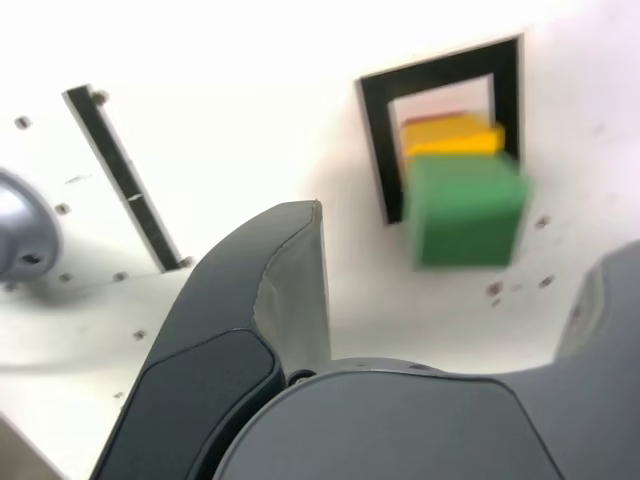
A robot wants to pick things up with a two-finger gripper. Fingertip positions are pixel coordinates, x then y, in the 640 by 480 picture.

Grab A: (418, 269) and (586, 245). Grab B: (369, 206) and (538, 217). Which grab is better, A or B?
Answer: B

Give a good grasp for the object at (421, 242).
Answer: [[449, 270], [491, 120]]

